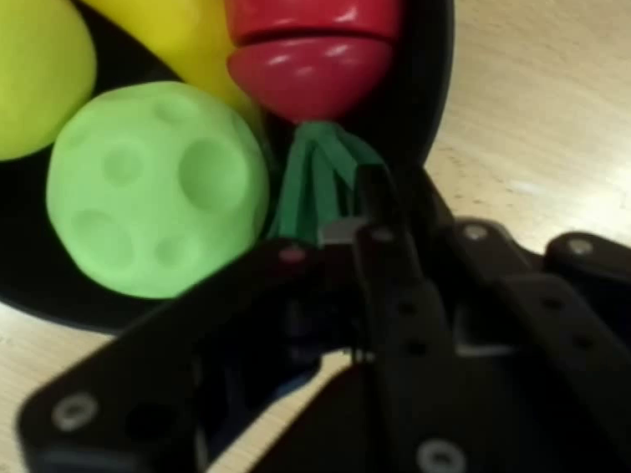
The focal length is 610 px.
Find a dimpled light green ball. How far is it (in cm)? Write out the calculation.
Position in the image: (158, 172)
Opposite edges: (63, 243), (247, 125)
Apparent span = sqrt((247 - 63)^2 + (243 - 125)^2) = 219 px
Physical span: about 6.1 cm
Depth = focal length * physical span / apparent span = 610 * 6.1 / 219 = 17.0 cm
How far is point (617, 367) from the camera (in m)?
0.080
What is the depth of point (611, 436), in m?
0.069
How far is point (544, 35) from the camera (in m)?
0.217
